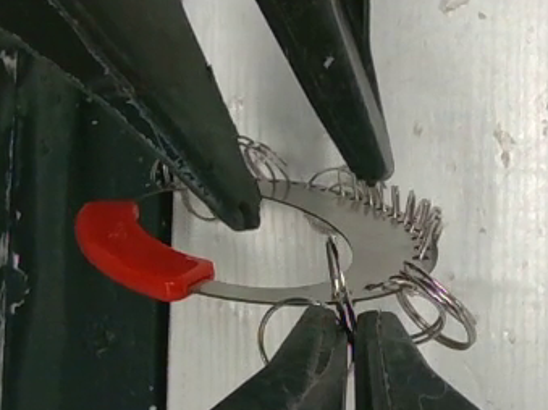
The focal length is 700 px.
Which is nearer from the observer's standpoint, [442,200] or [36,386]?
[442,200]

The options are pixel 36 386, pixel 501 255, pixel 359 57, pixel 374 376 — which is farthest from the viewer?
pixel 36 386

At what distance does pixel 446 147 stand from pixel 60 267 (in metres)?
0.157

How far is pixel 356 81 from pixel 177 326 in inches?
6.83

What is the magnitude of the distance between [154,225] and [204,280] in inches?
4.65

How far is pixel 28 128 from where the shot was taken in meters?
0.296

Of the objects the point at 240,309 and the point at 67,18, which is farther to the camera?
the point at 240,309

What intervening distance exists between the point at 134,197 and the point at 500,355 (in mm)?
153

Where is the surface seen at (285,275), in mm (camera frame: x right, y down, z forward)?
(5, 27, 268)

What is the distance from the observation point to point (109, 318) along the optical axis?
0.919 feet

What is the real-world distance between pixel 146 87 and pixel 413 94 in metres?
0.164

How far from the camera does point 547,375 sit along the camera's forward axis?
9.63 inches

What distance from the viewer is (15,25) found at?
0.382ft

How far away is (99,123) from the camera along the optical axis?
0.952 ft

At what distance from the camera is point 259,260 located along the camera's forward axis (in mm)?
271

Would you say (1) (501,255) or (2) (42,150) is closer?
(1) (501,255)

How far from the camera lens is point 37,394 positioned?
282 millimetres

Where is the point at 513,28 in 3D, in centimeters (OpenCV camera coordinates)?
(9.1, -6.7, 26.1)

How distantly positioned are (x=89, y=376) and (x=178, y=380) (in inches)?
1.38

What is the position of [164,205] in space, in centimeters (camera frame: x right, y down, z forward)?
(-4.2, 0.1, 28.2)

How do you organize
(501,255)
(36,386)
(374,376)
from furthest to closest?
(36,386), (501,255), (374,376)

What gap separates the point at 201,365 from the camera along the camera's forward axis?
0.271 metres

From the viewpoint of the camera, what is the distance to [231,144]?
142mm
